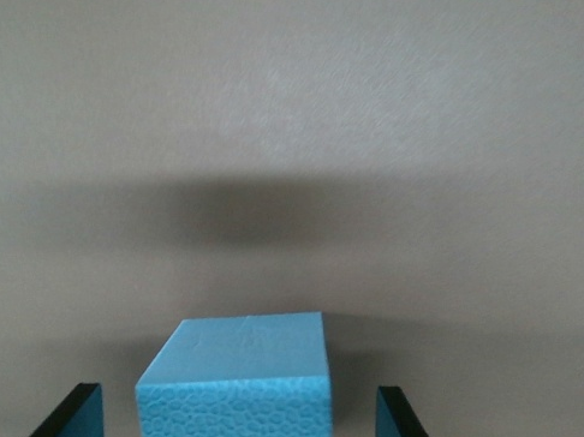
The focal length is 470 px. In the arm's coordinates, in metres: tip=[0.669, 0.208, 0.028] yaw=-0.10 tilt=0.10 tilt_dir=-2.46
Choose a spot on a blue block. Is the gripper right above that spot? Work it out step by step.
Blue block: at (236, 418)
Spot straight below the gripper: (241, 394)
Gap right in the image ≈ 0.003 m
Gap up in the image ≈ 0.008 m (measured in the arm's xy plane; from this camera angle, the point appears below the landing spot)
Image right, in the arm's axes = (cos(yaw), sin(yaw)) = (cos(-0.10), sin(-0.10)) = (0.995, -0.100)
Image up, in the arm's axes = (-sin(yaw), cos(yaw)) = (0.100, 0.995)
Move = gap right * image right + gap up * image up = 0.003 * (0.995, -0.100) + 0.008 * (0.100, 0.995) = (0.004, 0.008) m
Target = tip + move = (0.669, 0.208) + (0.004, 0.008) = (0.673, 0.216) m
Distance to move = sqrt(0.004^2 + 0.008^2) = 0.009 m
Lined up (within 0.02 m)? 0.009 < 0.02, so yes
